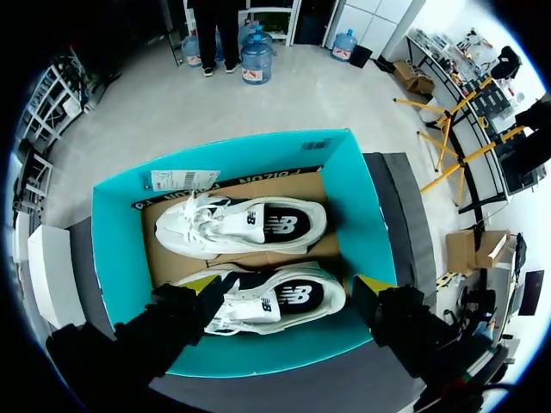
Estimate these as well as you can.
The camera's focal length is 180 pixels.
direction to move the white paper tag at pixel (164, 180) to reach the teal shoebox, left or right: right
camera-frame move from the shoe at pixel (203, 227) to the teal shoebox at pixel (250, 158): 6.3 cm to the right, 9.8 cm up and 1.7 cm forward
